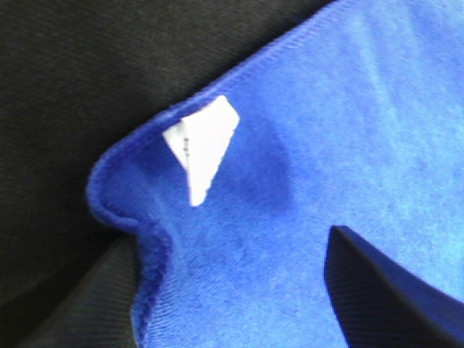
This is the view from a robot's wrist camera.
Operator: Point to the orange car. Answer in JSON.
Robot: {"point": null}
